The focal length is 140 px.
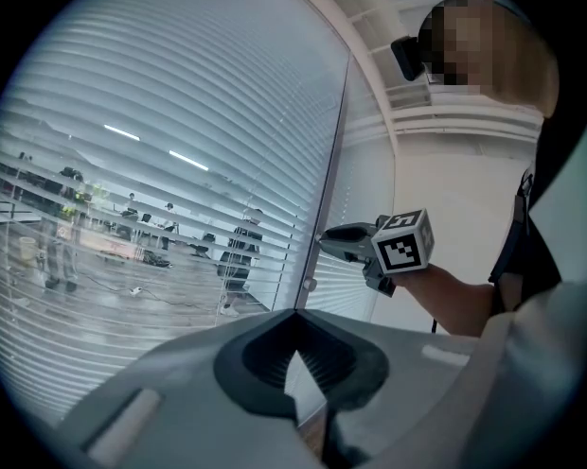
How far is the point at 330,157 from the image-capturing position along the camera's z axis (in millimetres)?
361

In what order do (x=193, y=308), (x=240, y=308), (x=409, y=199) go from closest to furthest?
(x=193, y=308) < (x=240, y=308) < (x=409, y=199)

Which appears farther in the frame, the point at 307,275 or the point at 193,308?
the point at 307,275

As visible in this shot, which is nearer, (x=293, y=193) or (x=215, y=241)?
(x=215, y=241)

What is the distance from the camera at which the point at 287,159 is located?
0.28 meters

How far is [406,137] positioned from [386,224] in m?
2.20

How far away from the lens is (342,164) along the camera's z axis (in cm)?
44.4

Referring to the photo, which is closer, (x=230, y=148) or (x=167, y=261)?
(x=167, y=261)

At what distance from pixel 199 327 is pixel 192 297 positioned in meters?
0.06

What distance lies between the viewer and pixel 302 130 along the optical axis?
29.9 centimetres

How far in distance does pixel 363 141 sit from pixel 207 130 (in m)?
0.69

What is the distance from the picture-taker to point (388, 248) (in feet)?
0.57

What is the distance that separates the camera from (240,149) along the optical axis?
21.1 cm

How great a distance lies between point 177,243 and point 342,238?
302mm

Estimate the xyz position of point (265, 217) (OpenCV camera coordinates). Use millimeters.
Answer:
(-52, -33, 260)

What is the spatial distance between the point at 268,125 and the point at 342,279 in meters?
0.53

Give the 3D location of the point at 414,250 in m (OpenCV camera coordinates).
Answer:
(0.157, 0.020, 0.153)

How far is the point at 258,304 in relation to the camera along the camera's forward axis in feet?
0.85

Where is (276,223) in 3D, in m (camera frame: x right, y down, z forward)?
(-0.033, -0.022, 0.279)

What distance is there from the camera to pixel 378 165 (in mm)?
773

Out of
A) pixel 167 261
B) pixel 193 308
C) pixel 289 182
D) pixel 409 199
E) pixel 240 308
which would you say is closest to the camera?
pixel 167 261

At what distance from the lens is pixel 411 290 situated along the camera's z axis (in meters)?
0.20

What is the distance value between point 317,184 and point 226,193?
0.734ft
